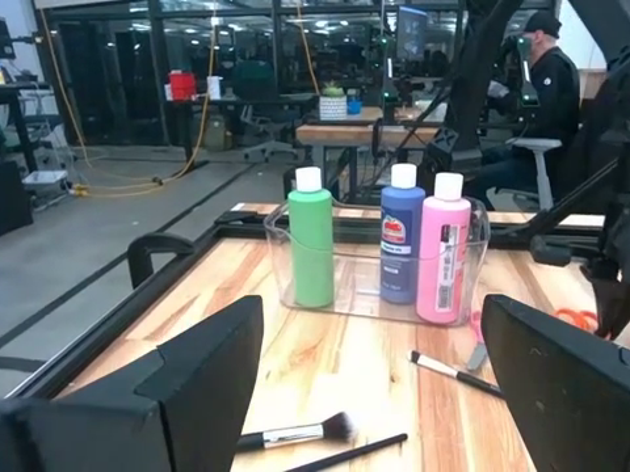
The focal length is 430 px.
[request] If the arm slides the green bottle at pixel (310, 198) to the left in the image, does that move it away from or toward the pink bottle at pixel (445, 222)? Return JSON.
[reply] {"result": "away from"}
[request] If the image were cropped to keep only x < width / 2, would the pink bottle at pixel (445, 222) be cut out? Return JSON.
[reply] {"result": "yes"}
